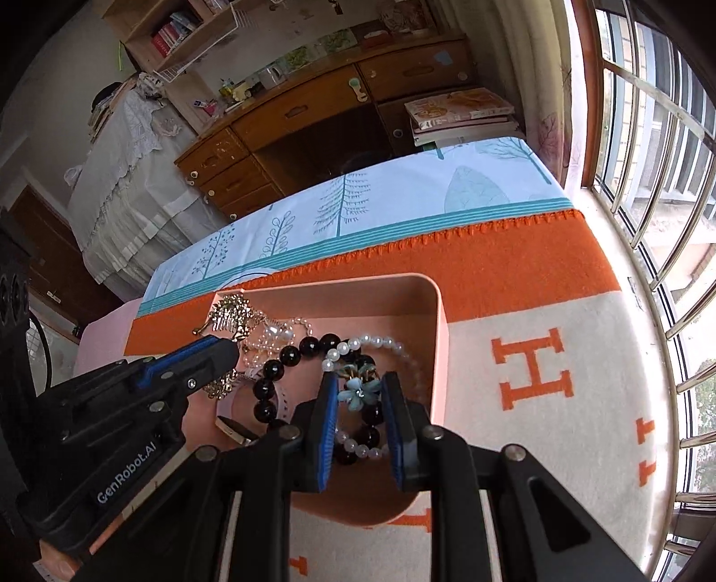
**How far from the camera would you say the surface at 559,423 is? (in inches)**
about 4.4 inches

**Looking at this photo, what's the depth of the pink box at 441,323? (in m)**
about 0.130 meters

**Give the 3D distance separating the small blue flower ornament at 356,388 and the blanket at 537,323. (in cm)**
about 11.8 centimeters

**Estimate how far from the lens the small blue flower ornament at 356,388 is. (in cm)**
about 13.6 centimeters

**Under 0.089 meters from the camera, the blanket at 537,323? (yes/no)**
no

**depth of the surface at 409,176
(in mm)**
about 259 millimeters

